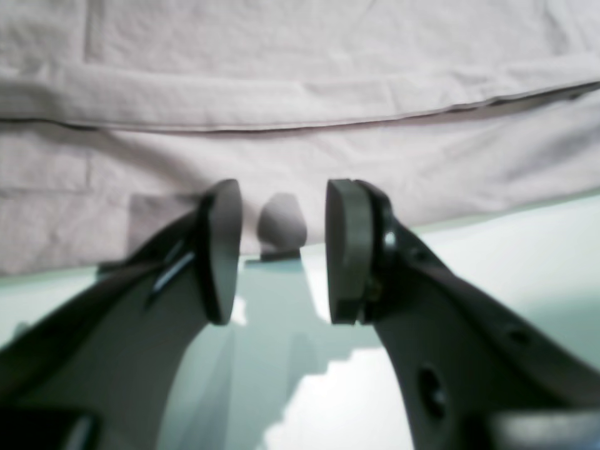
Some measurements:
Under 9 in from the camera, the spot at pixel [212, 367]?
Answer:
yes
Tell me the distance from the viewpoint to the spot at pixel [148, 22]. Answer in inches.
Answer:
I'd estimate 7.7 in.
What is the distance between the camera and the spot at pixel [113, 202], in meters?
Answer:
It's about 0.171 m away.
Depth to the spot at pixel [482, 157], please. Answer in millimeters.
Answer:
Somewhere near 190 mm.
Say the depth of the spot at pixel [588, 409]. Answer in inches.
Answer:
Looks like 1.7 in.
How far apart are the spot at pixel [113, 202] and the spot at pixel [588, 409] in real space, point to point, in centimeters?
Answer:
It's about 18.8 cm.
